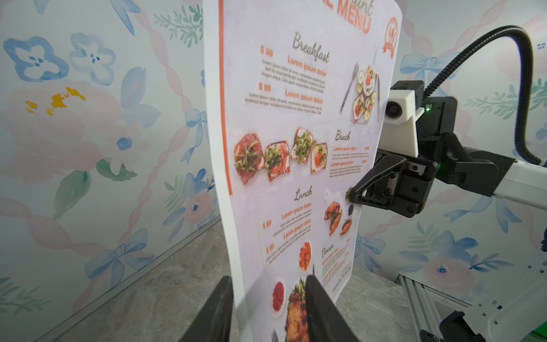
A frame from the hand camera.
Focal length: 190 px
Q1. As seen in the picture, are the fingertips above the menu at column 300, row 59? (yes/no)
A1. no

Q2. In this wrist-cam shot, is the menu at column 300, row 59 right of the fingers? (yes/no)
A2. yes

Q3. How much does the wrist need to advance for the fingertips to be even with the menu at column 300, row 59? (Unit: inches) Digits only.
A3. 2.4

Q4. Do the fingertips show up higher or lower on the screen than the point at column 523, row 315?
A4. higher

